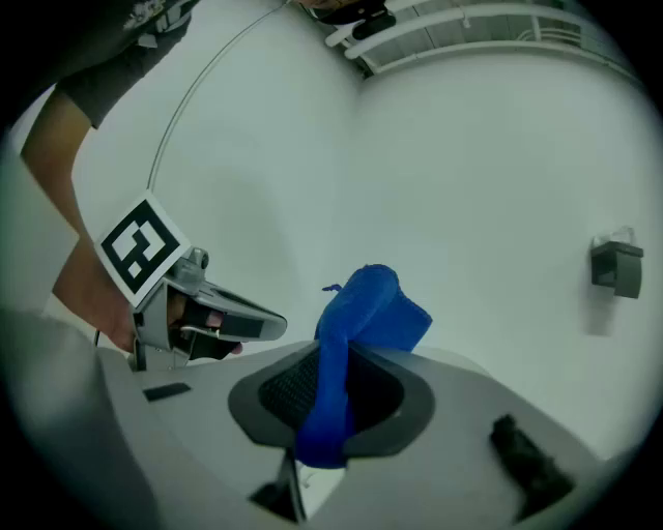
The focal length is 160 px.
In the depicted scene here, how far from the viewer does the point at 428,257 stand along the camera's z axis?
0.466m

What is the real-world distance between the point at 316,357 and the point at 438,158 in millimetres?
717

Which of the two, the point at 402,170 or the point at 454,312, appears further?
the point at 402,170

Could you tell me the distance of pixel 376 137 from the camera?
64.5 centimetres

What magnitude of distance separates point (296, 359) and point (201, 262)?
132 millimetres

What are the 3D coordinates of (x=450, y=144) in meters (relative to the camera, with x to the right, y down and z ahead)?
(0.446, -0.461, 0.428)

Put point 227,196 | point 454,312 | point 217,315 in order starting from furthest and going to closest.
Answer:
point 227,196 → point 454,312 → point 217,315

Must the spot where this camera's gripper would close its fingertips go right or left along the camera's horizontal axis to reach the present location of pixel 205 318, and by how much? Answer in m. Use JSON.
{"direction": "left", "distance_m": 0.102}

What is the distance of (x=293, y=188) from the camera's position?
65.0 centimetres

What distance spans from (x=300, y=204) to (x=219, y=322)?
658 millimetres

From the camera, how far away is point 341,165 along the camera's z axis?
0.765 m

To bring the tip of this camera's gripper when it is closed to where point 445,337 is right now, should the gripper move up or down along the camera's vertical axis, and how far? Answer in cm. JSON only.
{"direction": "down", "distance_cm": 17.2}

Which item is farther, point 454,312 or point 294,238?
point 294,238

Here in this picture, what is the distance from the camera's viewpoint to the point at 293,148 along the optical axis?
0.622m

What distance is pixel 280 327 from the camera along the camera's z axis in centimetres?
15.0

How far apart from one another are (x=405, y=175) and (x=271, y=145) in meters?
0.584

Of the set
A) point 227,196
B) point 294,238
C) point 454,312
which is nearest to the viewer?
point 454,312

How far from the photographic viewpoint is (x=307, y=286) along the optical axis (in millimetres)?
739

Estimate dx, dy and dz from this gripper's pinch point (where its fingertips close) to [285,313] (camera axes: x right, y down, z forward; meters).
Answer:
(-0.216, 0.172, 0.578)

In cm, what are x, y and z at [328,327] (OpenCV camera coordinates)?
(-0.3, 4.1, 9.8)

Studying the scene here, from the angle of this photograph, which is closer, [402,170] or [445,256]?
[445,256]

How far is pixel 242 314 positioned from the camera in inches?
4.79

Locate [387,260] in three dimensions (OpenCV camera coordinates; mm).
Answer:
(199, -15, 556)

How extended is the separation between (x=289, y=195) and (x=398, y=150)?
520 millimetres

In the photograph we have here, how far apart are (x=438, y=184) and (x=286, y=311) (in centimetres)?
80.6

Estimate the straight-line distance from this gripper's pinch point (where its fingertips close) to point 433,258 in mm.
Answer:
484

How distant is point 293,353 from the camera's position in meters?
0.079
